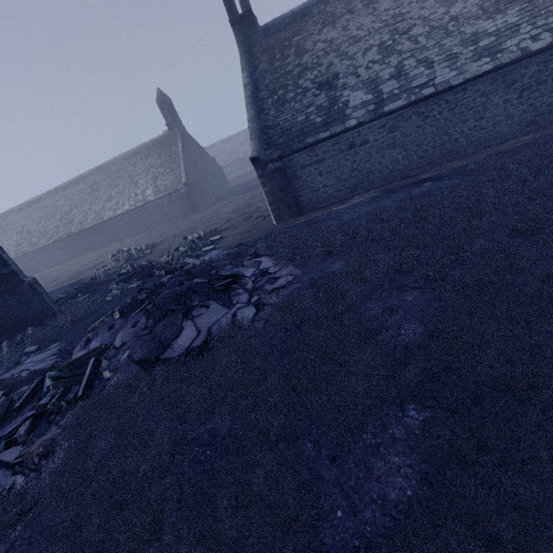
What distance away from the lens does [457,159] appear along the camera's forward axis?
39.1 ft

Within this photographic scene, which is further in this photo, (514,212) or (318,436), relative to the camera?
(514,212)

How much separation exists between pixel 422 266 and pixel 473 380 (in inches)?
117

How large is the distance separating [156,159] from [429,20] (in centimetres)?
2929

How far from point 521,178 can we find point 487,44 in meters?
6.84

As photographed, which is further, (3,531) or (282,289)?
(282,289)

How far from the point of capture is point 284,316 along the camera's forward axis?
5996 millimetres

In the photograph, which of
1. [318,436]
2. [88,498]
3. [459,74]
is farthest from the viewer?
[459,74]

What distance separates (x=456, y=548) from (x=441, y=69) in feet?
47.5

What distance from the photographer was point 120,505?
3.67m

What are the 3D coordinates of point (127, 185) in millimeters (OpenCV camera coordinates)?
(-17755, -10859, 32938)

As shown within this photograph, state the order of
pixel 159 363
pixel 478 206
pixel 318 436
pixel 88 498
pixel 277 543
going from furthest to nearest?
1. pixel 478 206
2. pixel 159 363
3. pixel 88 498
4. pixel 318 436
5. pixel 277 543

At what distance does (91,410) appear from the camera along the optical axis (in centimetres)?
547

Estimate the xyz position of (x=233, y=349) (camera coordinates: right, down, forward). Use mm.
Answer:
(-834, 1424, 5395)

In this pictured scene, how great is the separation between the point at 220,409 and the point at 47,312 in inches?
479

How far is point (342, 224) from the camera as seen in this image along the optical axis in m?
9.36

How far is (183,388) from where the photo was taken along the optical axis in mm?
5055

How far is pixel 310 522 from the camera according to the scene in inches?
106

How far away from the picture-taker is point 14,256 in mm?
36625

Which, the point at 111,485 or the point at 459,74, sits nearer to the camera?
the point at 111,485

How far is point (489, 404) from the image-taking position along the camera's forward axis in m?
2.93

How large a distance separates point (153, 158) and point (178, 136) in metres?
3.95

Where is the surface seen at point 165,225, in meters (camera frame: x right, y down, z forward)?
(-12.54, -5.80, 31.22)
